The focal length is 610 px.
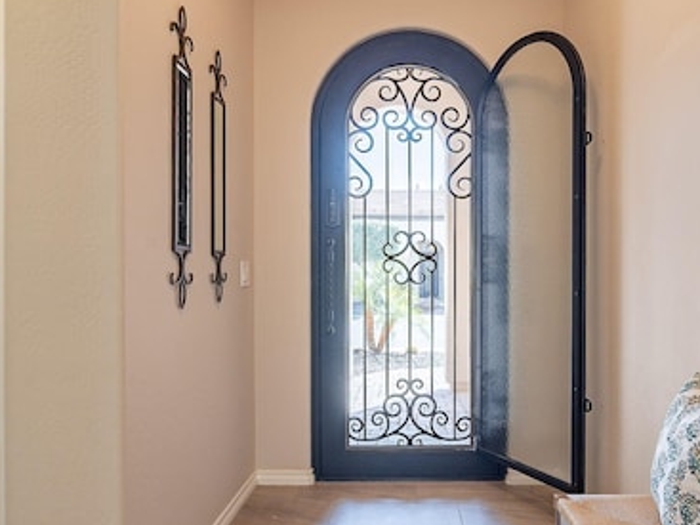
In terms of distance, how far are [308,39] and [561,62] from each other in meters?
1.33

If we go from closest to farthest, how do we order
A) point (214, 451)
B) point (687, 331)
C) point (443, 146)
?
point (687, 331) < point (214, 451) < point (443, 146)

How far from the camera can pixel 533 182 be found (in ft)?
9.36

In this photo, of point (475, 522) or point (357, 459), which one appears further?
point (357, 459)

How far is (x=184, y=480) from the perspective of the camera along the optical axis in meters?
2.22

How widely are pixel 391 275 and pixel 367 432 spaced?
0.85m

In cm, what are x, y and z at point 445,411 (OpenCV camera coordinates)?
(52, 81, 325)

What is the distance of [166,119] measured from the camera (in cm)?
207

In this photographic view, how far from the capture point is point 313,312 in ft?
10.7

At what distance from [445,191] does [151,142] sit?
169 cm

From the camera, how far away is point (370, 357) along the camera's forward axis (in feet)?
10.8

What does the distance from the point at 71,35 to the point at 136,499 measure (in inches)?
51.8

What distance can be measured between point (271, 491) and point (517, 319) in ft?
5.01

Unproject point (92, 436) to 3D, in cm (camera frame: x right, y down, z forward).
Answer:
(-70, 48, 174)

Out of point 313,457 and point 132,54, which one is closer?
point 132,54

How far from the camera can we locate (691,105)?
1783 mm

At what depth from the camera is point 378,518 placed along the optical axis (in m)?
2.72

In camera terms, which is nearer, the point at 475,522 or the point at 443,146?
the point at 475,522

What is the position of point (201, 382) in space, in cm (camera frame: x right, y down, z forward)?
(-57, 47, 242)

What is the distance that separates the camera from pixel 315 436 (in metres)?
3.26

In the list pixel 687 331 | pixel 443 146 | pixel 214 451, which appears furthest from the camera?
pixel 443 146

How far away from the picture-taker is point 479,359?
10.2 feet

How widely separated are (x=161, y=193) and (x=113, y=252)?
341 millimetres
